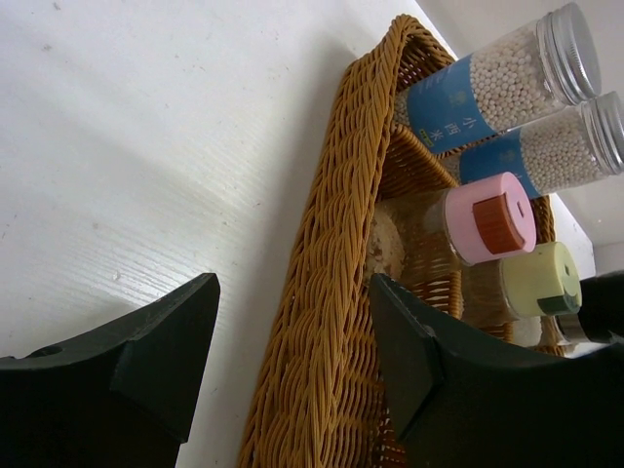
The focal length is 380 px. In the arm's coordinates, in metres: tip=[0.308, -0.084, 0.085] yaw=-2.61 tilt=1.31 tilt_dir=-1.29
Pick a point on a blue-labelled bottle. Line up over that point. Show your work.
Blue-labelled bottle: at (540, 68)
Where the gripper would land: (203, 304)
Error right in the image: about 0.127 m
Error up in the image: about 0.134 m
Image right, in the arm's axes = (cos(yaw), sin(yaw)) = (cos(-2.61), sin(-2.61)) = (-0.862, -0.507)
Image up, in the arm's axes = (-sin(yaw), cos(yaw)) = (0.507, -0.862)
Move = error right * image right + error up * image up = 0.127 * (-0.862, -0.507) + 0.134 * (0.507, -0.862) = (-0.042, -0.180) m
Goal = tip + move = (0.308, -0.084) + (-0.042, -0.180) = (0.266, -0.264) m
Length of the move = sqrt((-0.042)^2 + (-0.180)^2) = 0.185 m
Already lined up (within 0.02 m)? 0.185 >= 0.02, so no
